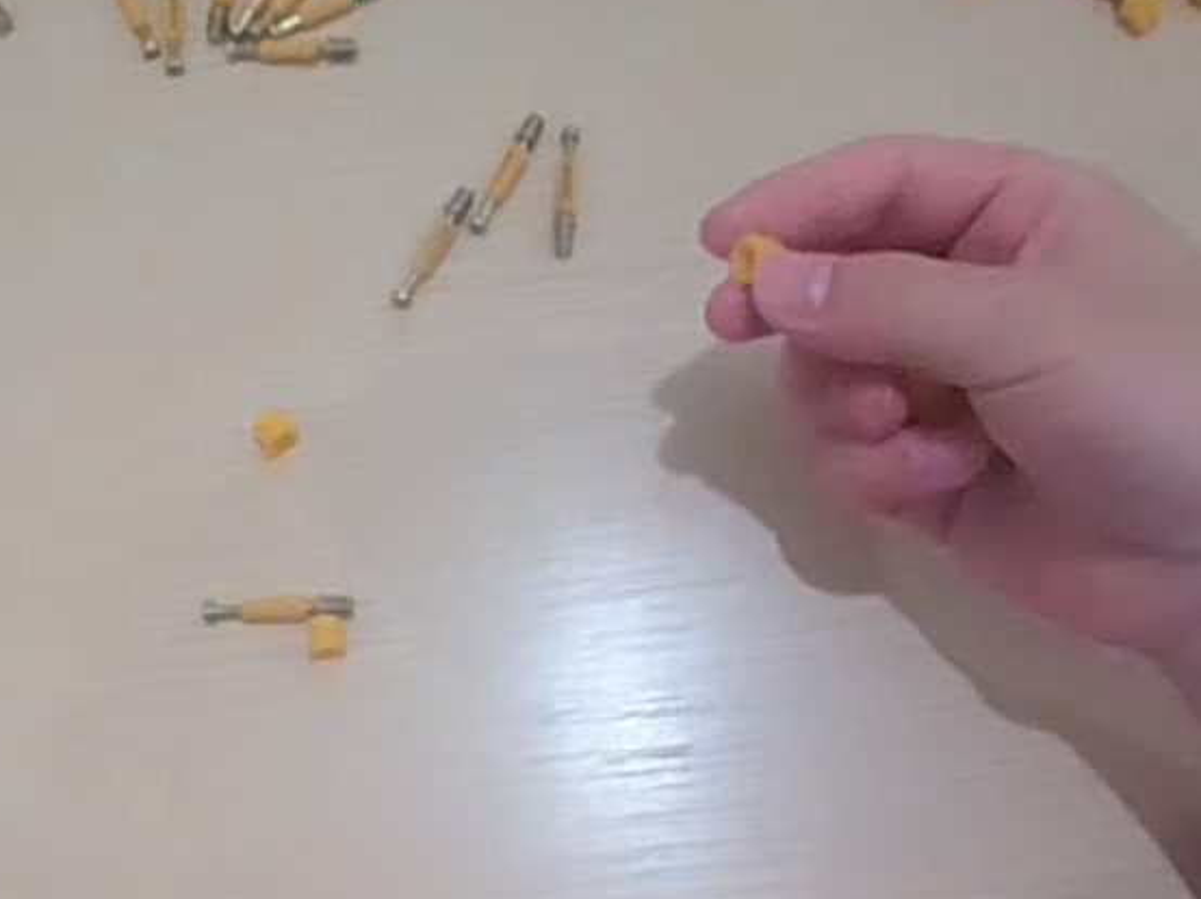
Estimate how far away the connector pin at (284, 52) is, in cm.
39.2
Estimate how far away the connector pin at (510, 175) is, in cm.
37.7
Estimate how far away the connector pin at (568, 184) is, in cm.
37.5
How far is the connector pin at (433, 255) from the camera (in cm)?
37.3
